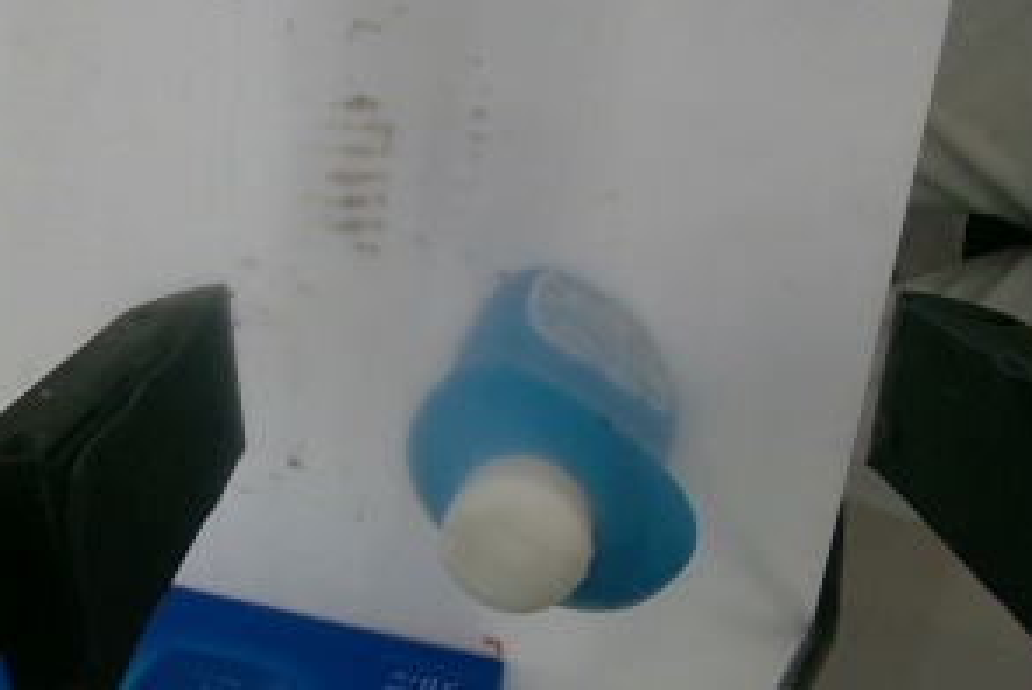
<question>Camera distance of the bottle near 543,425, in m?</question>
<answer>0.182 metres.</answer>
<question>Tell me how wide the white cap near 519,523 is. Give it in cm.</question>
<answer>3.2 centimetres.</answer>
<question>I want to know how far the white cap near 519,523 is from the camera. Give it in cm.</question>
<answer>15.9 centimetres.</answer>
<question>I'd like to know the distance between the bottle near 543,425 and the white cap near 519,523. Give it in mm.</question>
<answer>29 millimetres.</answer>
